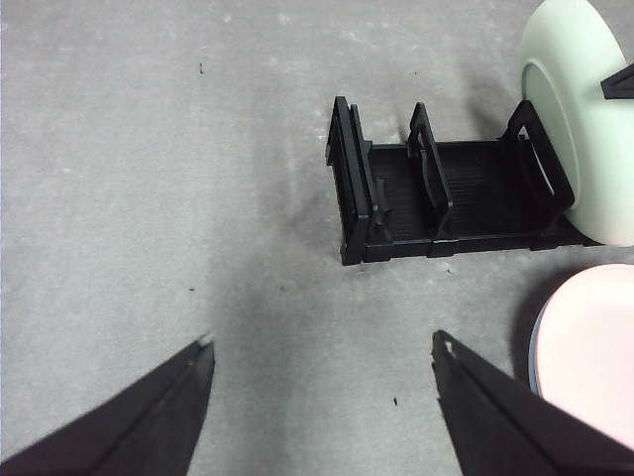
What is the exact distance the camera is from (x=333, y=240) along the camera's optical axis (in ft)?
1.304

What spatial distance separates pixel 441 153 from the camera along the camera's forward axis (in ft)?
1.446

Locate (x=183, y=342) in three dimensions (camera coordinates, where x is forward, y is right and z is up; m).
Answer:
(0.343, -0.107, -0.079)

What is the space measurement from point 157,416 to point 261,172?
35.1 cm

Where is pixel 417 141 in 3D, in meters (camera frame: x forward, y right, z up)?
(0.410, 0.085, 0.089)

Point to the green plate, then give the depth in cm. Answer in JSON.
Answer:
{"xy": [585, 130], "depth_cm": 29.5}

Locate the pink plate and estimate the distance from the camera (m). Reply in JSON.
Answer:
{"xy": [593, 347], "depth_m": 0.365}

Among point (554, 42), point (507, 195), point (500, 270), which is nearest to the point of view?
point (554, 42)

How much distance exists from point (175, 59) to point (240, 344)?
0.320 meters

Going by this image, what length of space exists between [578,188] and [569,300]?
9.8 centimetres

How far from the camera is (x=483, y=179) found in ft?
1.434

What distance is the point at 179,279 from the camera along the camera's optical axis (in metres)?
0.367

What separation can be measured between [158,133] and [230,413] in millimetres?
268

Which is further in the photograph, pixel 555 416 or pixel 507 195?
pixel 507 195

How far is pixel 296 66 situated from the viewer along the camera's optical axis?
49.5cm

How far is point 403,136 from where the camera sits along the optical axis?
462 millimetres

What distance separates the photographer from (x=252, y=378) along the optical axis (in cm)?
33.6

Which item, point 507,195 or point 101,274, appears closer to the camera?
point 101,274

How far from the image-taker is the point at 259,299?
1.197 ft
